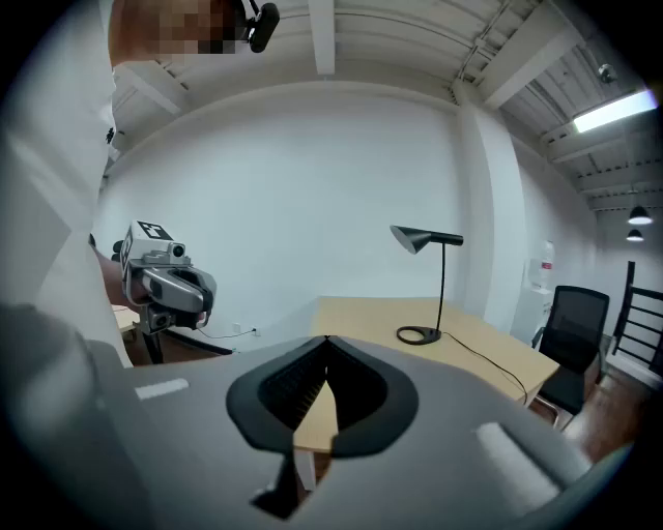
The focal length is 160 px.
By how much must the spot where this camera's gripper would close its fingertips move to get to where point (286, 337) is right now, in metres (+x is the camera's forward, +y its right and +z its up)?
(1.109, -0.379, -0.592)

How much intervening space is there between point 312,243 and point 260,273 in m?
0.480

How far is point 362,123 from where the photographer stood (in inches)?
39.35

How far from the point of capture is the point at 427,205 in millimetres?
1049

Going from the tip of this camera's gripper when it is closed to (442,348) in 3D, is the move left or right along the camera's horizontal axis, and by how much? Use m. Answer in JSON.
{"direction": "right", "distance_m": 0.439}

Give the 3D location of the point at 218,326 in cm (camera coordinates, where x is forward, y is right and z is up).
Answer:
(125.0, -110.2, -62.7)

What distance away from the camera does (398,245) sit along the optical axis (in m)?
1.093

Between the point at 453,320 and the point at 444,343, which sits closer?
the point at 444,343

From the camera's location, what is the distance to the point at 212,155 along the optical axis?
1.075 metres

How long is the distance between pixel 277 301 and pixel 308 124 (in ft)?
4.797

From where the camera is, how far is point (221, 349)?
4.230 ft

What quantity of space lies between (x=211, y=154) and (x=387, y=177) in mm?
1588

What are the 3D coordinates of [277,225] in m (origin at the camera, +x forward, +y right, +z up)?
(1.119, -0.413, 0.276)

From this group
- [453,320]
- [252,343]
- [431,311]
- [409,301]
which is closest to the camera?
[453,320]

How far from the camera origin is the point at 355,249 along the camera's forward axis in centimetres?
111.1

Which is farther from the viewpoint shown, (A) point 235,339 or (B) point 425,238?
(A) point 235,339

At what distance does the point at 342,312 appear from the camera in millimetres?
869

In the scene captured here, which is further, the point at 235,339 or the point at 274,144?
the point at 235,339

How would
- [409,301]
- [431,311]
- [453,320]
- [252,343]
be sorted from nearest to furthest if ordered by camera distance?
[453,320], [431,311], [409,301], [252,343]

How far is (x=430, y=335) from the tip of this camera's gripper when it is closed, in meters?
0.678

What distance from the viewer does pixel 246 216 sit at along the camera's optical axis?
1.123 meters

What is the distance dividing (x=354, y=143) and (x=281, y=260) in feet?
3.495

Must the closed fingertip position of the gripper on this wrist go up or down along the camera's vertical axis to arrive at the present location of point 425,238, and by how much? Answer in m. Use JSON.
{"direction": "up", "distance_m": 0.142}

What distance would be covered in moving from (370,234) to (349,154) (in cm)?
62.9

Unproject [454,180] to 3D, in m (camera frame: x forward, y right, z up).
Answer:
(1.010, 1.009, 0.672)

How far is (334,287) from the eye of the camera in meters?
1.147

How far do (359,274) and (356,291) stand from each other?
0.419 ft
